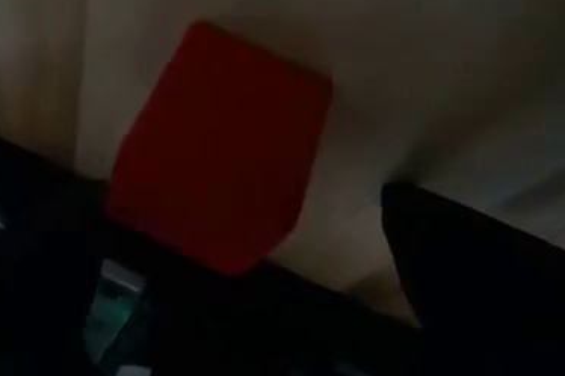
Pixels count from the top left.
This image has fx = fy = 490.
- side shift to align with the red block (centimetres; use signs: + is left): 0.8
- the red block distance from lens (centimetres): 7.9
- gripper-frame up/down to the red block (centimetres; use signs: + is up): 2.4
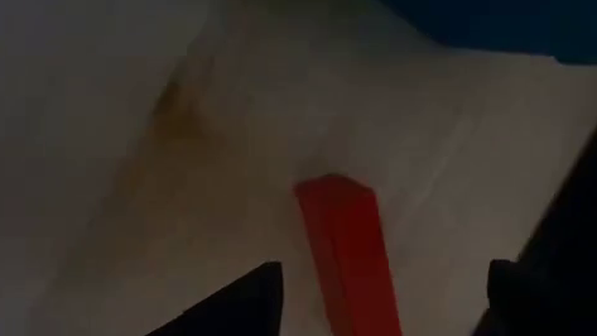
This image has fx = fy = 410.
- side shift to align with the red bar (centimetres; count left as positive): 1.0
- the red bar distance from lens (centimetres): 11.8
